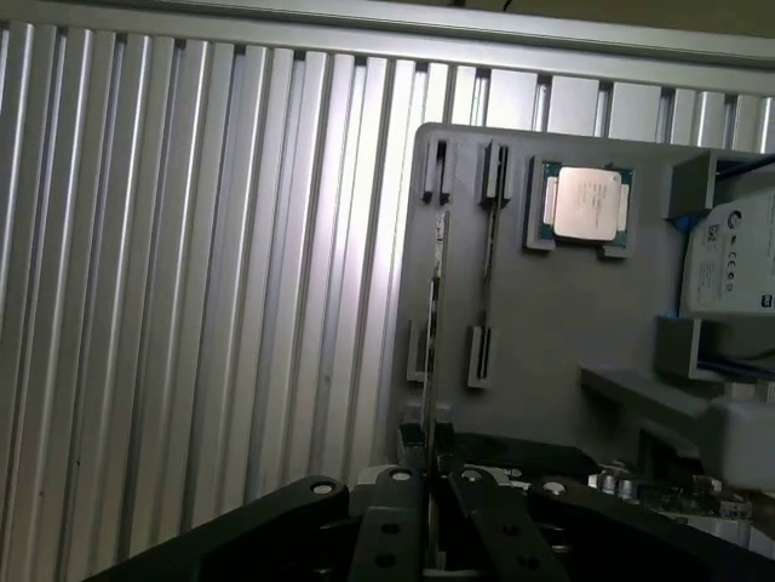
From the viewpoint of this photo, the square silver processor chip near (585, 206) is 0.280 meters away.
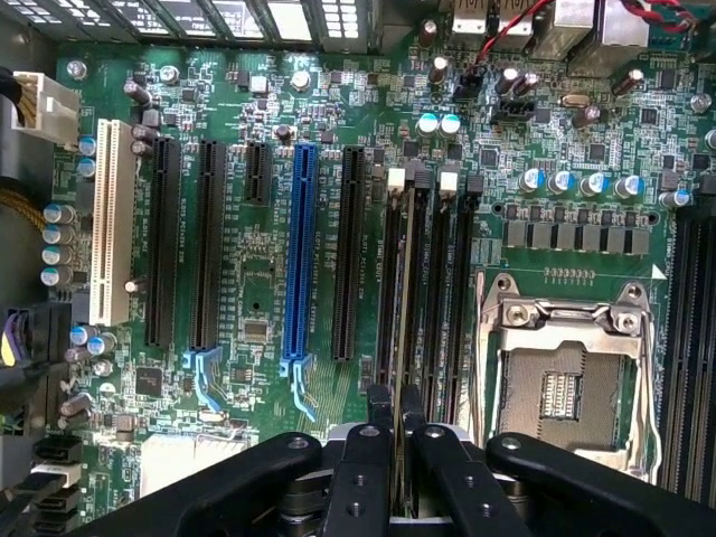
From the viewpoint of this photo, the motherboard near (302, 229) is 0.185 meters away.
